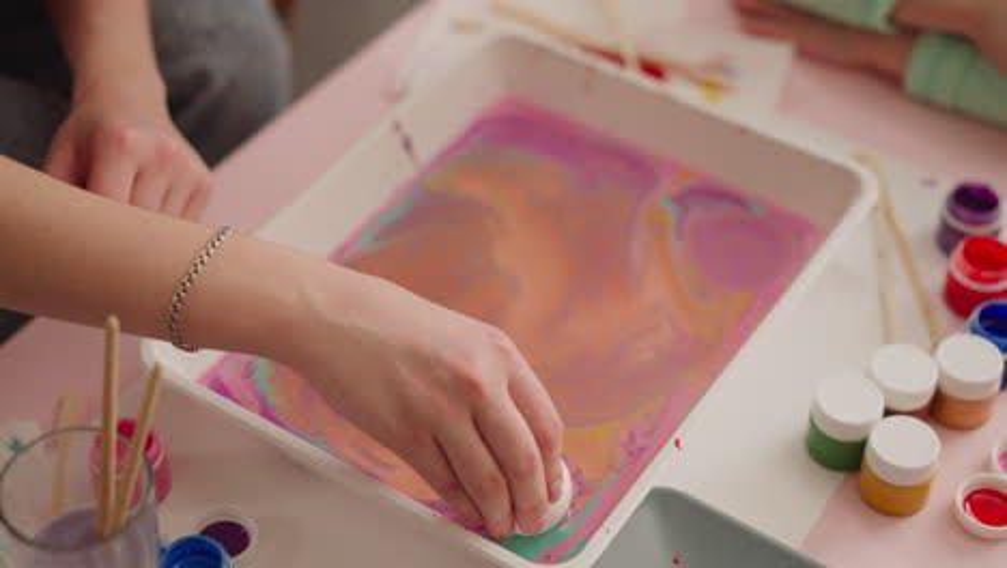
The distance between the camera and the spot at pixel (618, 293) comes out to 95 cm.
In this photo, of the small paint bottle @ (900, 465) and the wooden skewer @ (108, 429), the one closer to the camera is the wooden skewer.
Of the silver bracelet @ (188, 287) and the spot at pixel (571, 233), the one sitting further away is the spot at pixel (571, 233).
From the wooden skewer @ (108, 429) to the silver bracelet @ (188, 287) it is 10 cm.
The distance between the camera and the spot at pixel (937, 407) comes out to 88 cm.
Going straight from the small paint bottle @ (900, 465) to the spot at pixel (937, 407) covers 6 cm.
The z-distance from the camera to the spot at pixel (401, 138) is 101 cm.
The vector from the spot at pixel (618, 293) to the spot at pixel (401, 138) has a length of 15 cm.
